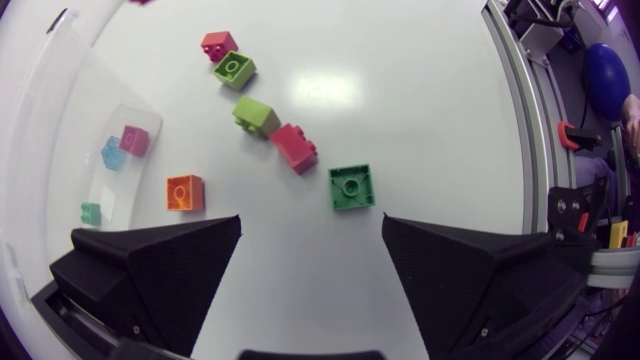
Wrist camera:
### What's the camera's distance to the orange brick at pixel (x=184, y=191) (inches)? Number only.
7.2

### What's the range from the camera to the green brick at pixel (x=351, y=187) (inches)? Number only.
6.8

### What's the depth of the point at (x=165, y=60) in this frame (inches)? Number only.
9.9

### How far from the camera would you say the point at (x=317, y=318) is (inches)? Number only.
6.5

